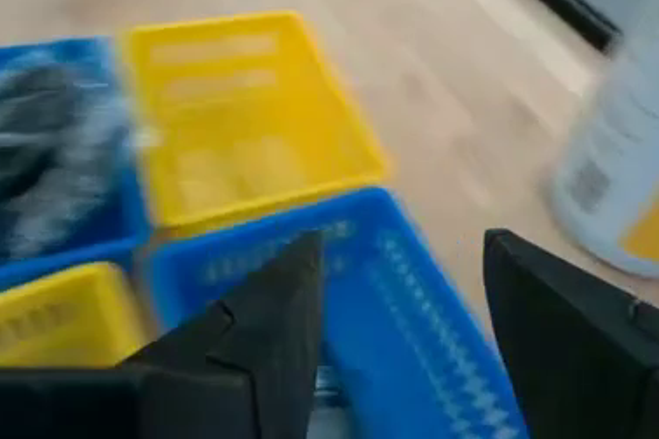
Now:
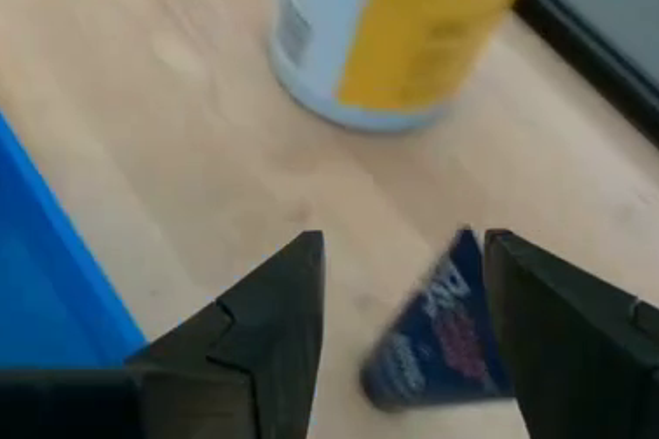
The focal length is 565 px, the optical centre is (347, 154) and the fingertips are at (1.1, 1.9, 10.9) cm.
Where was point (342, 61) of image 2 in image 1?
[639, 212]
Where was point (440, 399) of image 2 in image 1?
out of view
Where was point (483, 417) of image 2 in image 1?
out of view
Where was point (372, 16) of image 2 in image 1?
out of view
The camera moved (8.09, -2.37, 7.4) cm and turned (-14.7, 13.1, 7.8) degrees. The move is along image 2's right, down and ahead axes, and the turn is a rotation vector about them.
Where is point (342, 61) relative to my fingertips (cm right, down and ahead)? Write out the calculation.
Same point in image 1: (639, 212)
Lens distortion: small
Corrected for the turn = (639, 212) rotated by (14.7, -13.1, -7.8) degrees = (488, 38)
Disparity in x = 488 - 342 = 146 px
Pixels from centre = 488 - 347 = 141 px
Depth = (focal length × move right - pixels from centre × move ahead) / disparity = (565 × 8.09 - 141 × 7.4) / 146 = (4570.85 - 1043.4) / 146 = 3527.45 / 146 = 24.2 cm
Right of the camera = (x - centre x) × depth / focal length = (342 - 347) × 24.2 / 565 = -0.2 cm
Down from the camera = (y - centre y) × depth / focal length = (61 - 154) × 24.2 / 565 = -4.0 cm
From the fingertips = (right, down, depth) - fingertips = (-0.2, -4.0, 24.2) - (1.1, 1.9, 10.9) = (-1.3, -5.9, 13.3) cm
Would closing now pinch that exact spot? no
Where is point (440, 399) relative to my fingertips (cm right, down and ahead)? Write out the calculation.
Same point in image 1: out of view, so can't triangulate
Depth ≈ 17.3 cm
Right of the camera = (x - centre x) × depth / focal length = (440 - 347) × 17.3 / 565 = 2.8 cm
Down from the camera = (y - centre y) × depth / focal length = (399 - 154) × 17.3 / 565 = 7.5 cm
From the fingertips = (right, down, depth) - fingertips = (2.8, 7.5, 17.3) - (1.1, 1.9, 10.9) = (1.7, 5.6, 6.4) cm
Would closing now pinch that exact spot? no
